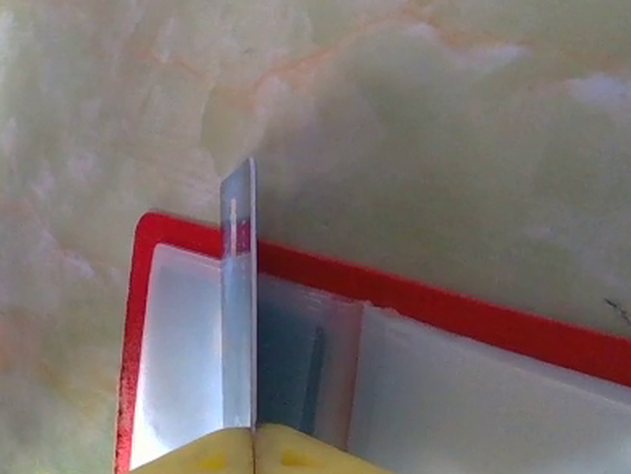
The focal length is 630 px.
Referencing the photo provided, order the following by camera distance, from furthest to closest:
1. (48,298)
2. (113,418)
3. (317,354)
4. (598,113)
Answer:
(48,298) → (113,418) → (317,354) → (598,113)

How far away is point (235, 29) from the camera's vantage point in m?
0.141

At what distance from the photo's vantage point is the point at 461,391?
0.110m

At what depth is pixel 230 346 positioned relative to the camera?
0.131m

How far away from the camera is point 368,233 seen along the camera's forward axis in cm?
12.2

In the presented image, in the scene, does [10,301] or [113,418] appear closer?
[113,418]

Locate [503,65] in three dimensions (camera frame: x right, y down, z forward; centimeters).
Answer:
(3.0, -2.8, 10.4)

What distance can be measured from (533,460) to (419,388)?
2.1 centimetres

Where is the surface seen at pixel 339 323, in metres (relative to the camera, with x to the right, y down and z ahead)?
(0.004, 0.016, 0.119)

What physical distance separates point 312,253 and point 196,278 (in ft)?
0.113

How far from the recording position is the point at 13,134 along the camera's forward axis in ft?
0.694

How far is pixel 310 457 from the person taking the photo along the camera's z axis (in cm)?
8.2

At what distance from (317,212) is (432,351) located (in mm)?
36

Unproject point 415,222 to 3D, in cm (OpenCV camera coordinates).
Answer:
(1.8, -0.3, 11.6)

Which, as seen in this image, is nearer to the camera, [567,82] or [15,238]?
[567,82]

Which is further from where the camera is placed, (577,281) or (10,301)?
(10,301)

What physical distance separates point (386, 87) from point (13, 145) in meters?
0.153

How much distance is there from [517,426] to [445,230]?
3.4 centimetres

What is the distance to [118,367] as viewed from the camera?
0.584 feet

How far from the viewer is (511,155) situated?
10.5cm

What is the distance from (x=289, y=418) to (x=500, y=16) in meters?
0.083

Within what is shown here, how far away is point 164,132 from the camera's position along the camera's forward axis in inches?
6.25

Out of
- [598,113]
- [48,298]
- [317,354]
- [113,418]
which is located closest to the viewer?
[598,113]
